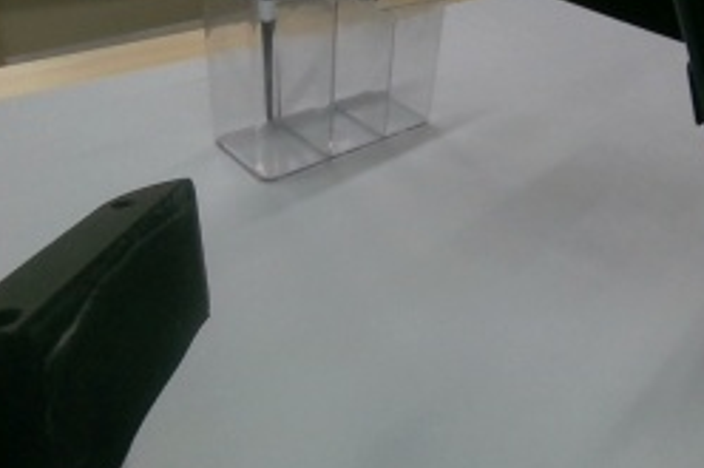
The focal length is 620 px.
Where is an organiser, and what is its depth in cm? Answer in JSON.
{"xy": [325, 75], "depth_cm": 32.1}
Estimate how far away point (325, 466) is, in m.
0.201
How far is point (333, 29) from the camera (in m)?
0.305
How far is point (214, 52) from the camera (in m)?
0.321
